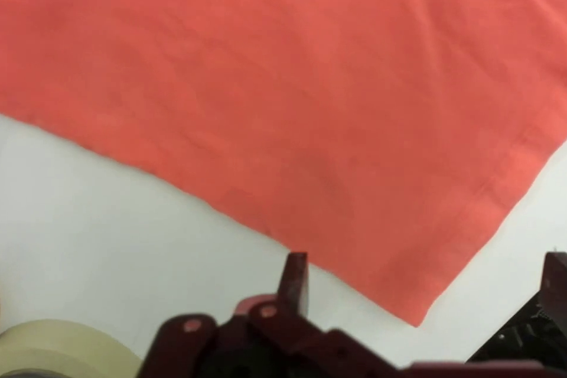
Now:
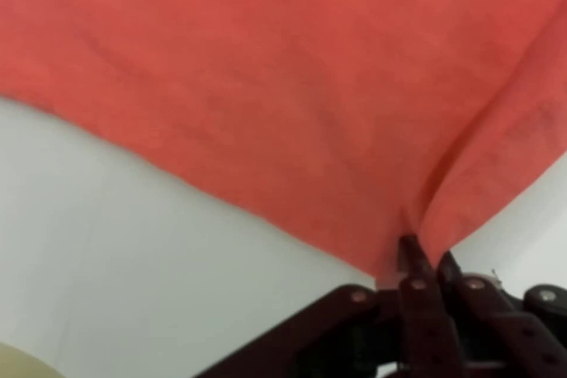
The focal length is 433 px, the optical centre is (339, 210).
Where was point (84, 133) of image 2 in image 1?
[173, 188]
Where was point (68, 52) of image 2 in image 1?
[169, 139]
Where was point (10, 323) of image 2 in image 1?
[103, 313]
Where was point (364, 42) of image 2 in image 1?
[356, 139]
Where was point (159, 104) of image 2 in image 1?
[224, 172]
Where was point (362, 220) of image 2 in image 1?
[354, 249]
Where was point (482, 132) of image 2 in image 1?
[432, 196]
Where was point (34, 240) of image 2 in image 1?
[130, 255]
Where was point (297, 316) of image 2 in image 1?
on the gripper
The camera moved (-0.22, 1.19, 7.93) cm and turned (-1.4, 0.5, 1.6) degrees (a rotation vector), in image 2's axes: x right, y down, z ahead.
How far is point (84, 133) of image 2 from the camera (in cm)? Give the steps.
Same point in image 1: (173, 188)
Lens distortion: small
Corrected for the turn = (173, 188) rotated by (1.4, -0.5, -1.6) degrees = (168, 182)
Parallax in x = 168 - 84 = 84 px
Pixels from centre = 168 - 339 = -171 px
Depth = (focal length * move right - pixels from centre * move ahead) / parallax = (433 * (-0.22) - (-171) * 7.93) / 84 = (-95.26 - (-1356.03)) / 84 = 1260.77 / 84 = 15.0 cm
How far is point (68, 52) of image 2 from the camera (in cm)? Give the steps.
Same point in image 1: (169, 139)
Lens distortion: small
Corrected for the turn = (169, 139) rotated by (1.4, -0.5, -1.6) degrees = (162, 133)
Parallax in x = 162 - 68 = 94 px
Pixels from centre = 162 - 339 = -177 px
Depth = (focal length * move right - pixels from centre * move ahead) / parallax = (433 * (-0.22) - (-177) * 7.93) / 94 = (-95.26 - (-1403.61)) / 94 = 1308.35 / 94 = 13.9 cm
